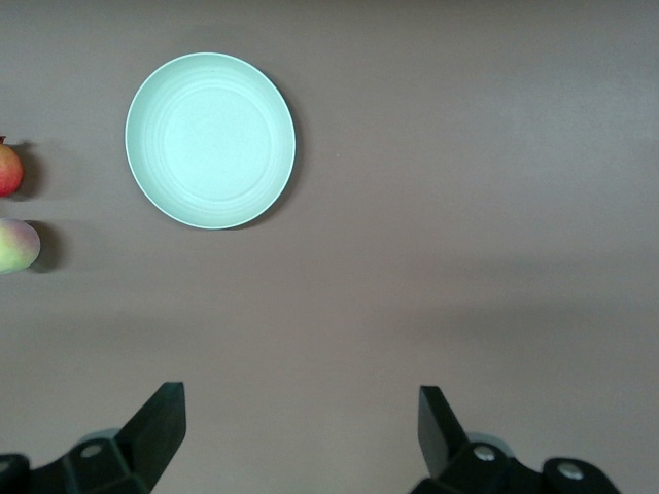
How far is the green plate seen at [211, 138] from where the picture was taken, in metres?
0.543 metres
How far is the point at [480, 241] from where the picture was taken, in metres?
0.555 metres
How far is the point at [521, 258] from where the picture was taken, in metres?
0.556 metres
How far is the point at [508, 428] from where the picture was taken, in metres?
0.593 metres
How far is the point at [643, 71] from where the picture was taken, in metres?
0.516 metres
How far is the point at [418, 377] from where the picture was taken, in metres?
0.587 metres
